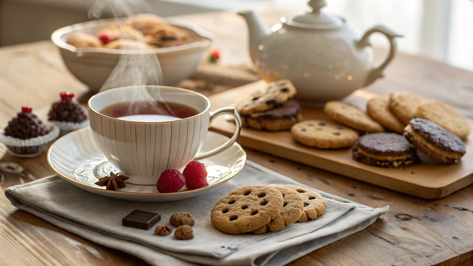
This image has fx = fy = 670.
The white ceramic bowl at 107,58 is at a depth of 69.6 centimeters.
The actual length of the white saucer at 97,166 is close to 15.5 centimeters.
The camera's distance to the round cookie with holes at 246,209 comes out to 47.1 centimeters.
Along its longest axis, the round cookie with holes at 246,209 measures 5.3 centimeters.
